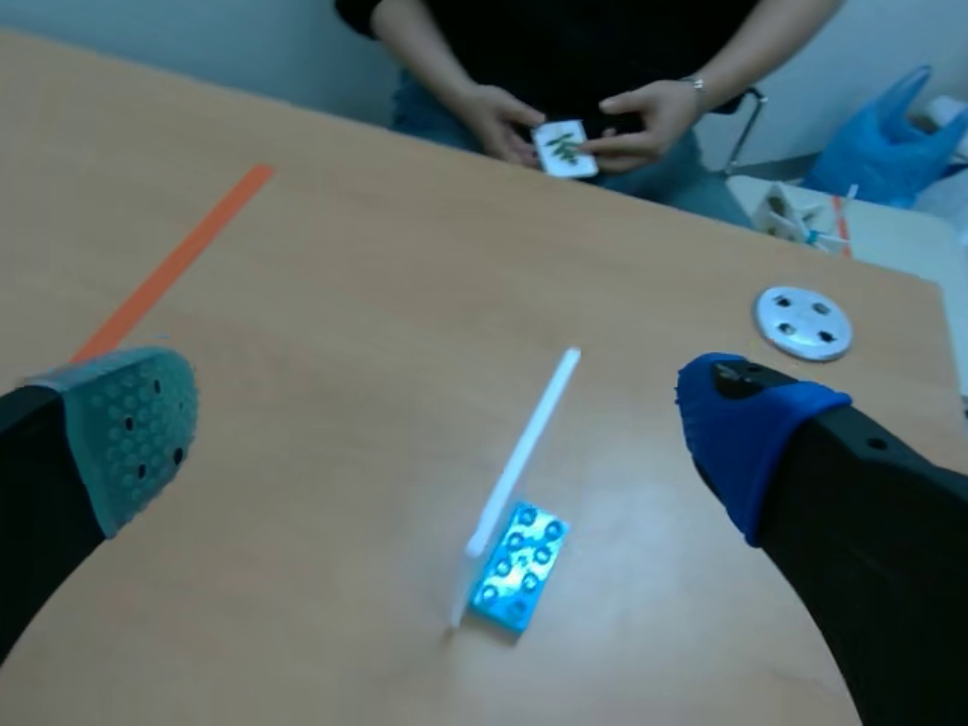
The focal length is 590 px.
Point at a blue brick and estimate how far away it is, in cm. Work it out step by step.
Pixel: (518, 564)
Endpoints: (493, 623), (544, 510)
Span in pixels = sqrt((544 - 493)**2 + (623 - 510)**2) = 124 px
Physical span ~ 6.8 cm
Depth = focal length * physical span / span in pixels = 590 * 6.8 / 124 = 32.4 cm
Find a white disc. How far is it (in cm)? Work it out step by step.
Pixel: (803, 319)
Endpoints: (753, 311), (852, 336)
Span in pixels = sqrt((852 - 753)**2 + (336 - 311)**2) = 102 px
Physical span ~ 7.9 cm
Depth = focal length * physical span / span in pixels = 590 * 7.9 / 102 = 45.7 cm
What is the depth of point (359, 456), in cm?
37.3
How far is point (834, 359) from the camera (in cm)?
45.0
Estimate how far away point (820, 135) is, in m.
1.383
